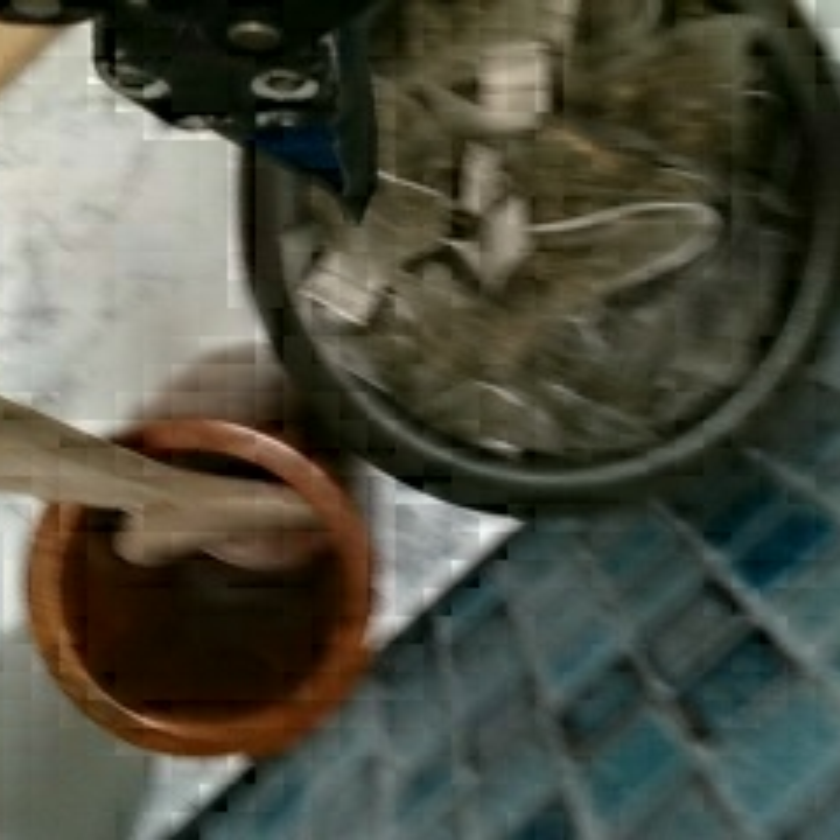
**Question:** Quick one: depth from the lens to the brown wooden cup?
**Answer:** 0.319 m.

